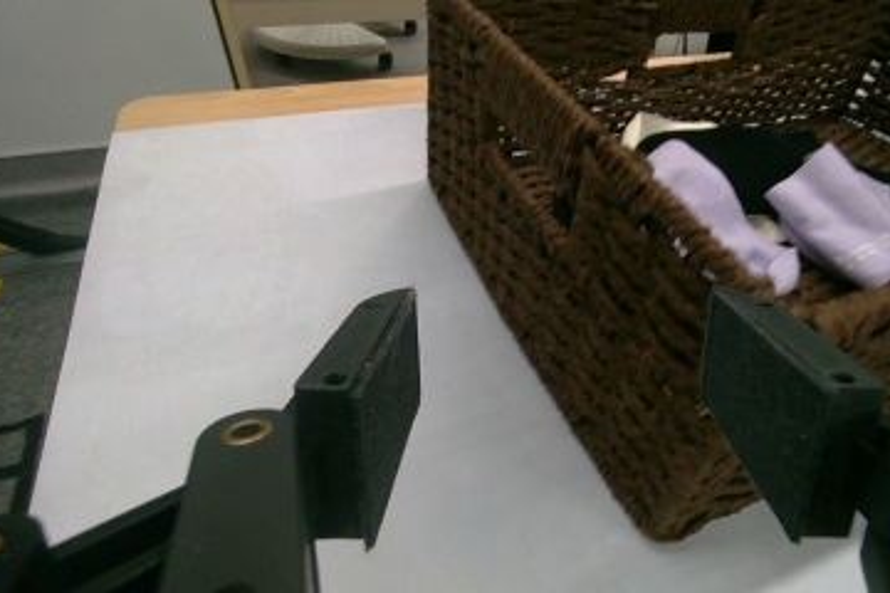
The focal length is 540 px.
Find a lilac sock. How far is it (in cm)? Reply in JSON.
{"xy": [698, 184], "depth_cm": 30.3}
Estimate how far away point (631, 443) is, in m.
0.19
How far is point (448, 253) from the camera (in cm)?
30.2
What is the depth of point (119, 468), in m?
0.20
